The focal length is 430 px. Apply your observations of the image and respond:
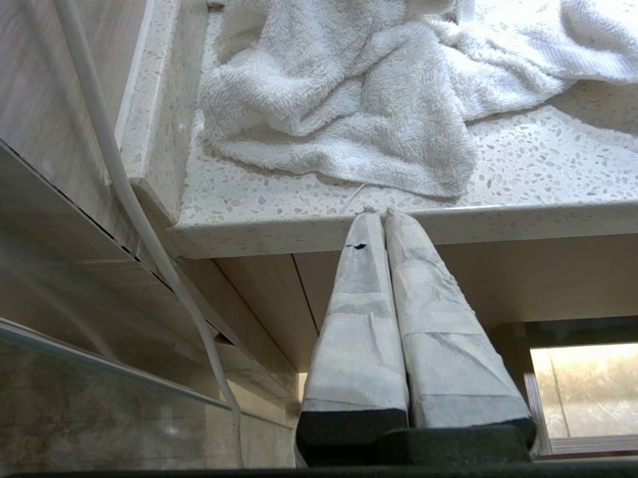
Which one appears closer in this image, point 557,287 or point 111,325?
point 111,325

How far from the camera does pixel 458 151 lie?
8.13 inches

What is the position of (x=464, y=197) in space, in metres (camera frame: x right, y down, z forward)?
(0.074, -0.021, 0.213)

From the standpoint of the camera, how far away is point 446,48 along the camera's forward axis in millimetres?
238

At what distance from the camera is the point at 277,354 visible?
0.511 m

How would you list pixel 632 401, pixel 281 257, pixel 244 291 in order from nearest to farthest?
pixel 281 257
pixel 244 291
pixel 632 401

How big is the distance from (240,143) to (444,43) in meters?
0.130

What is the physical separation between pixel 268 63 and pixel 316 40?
0.027 m

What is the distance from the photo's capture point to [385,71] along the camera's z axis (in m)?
0.219

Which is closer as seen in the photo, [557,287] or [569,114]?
[569,114]

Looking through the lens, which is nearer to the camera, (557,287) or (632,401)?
(557,287)

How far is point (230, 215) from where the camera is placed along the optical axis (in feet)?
0.713

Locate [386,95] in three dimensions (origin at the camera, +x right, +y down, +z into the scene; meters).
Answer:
(0.035, -0.074, 0.219)

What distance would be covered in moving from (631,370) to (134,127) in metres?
0.825

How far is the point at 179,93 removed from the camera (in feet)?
0.760

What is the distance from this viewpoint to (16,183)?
0.157 meters

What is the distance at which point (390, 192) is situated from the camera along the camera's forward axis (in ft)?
0.712

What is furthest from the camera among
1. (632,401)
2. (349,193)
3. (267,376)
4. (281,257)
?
(632,401)

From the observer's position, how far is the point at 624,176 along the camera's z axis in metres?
0.215

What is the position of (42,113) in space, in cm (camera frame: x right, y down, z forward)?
(-9.7, -4.4, 15.6)

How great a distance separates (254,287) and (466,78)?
222 mm

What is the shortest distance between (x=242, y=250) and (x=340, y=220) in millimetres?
60

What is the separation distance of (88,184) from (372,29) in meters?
0.154
